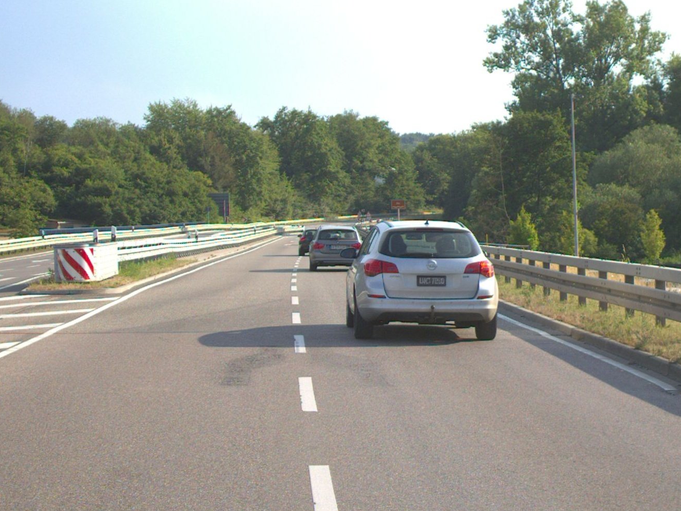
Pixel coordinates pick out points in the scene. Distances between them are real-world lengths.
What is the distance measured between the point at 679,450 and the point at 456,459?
1693mm

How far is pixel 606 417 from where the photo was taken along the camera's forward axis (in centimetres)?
1382

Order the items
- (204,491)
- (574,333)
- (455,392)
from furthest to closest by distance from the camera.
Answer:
(574,333) → (455,392) → (204,491)

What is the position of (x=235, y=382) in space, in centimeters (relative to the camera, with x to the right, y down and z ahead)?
(-98, 118, 1670)

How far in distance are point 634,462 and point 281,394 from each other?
16.0ft

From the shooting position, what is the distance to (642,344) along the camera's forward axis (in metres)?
20.0

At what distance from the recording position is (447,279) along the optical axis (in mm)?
20586

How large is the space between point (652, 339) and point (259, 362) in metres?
4.57

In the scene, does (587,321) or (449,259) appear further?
(587,321)

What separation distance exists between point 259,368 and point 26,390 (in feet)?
10.1

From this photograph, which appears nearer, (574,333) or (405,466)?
(405,466)

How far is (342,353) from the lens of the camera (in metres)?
20.2

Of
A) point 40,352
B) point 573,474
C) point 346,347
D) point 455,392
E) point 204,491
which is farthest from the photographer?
point 346,347

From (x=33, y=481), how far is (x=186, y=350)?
9880mm

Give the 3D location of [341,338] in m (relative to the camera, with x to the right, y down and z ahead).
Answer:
(0.00, 1.04, 22.38)

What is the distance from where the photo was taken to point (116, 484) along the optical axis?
33.9 ft

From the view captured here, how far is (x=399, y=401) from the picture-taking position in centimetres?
1514

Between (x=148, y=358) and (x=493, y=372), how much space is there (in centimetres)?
394

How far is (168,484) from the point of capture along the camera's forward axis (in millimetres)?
10306

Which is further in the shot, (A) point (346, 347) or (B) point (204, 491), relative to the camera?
(A) point (346, 347)

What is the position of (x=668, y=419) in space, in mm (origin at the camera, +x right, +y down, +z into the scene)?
(2555, 1263, 13767)

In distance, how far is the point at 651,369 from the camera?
18371 mm

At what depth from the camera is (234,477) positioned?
1066 cm
